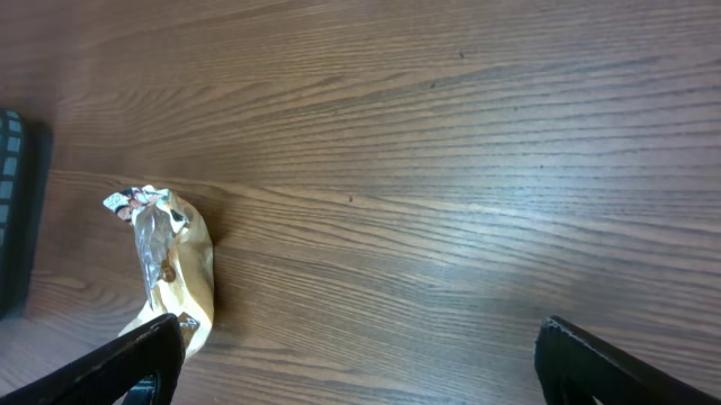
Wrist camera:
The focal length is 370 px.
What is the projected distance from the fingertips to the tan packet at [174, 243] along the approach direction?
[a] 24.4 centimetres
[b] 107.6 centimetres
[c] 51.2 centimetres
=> a
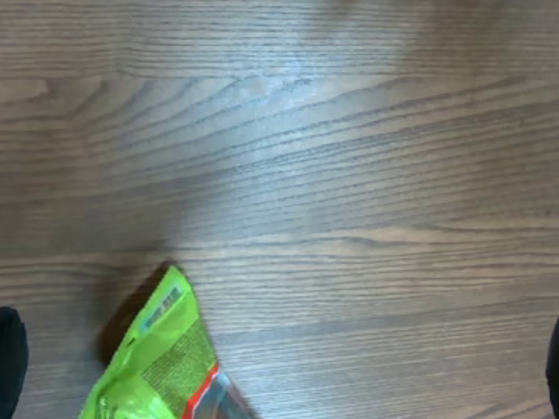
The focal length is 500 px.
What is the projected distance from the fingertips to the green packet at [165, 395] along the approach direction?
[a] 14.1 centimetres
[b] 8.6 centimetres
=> a
